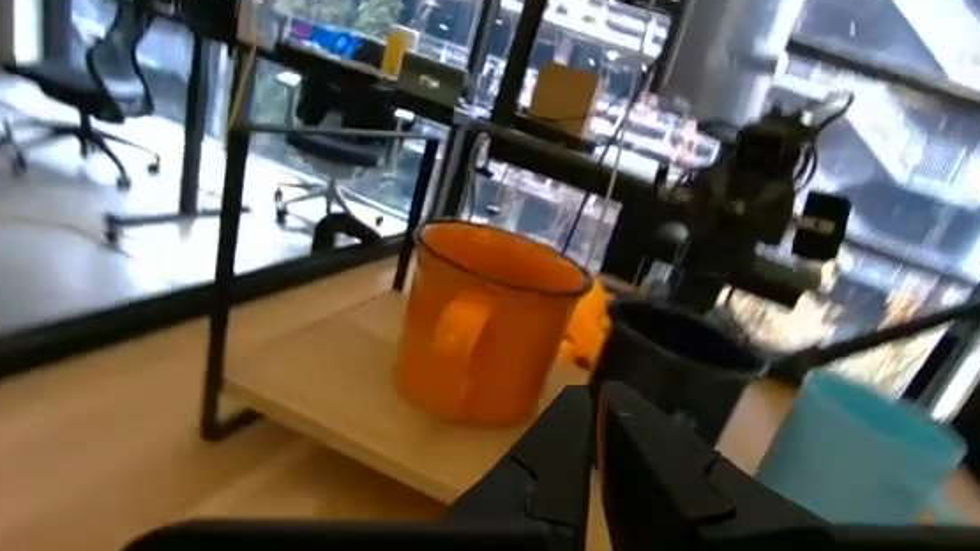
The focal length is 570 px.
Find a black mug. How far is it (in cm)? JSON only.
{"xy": [677, 359], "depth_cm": 30.1}
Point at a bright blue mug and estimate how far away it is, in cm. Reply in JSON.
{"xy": [862, 458], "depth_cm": 29.0}
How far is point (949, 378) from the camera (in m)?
0.701
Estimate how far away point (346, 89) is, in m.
2.023
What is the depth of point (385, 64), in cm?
206.3
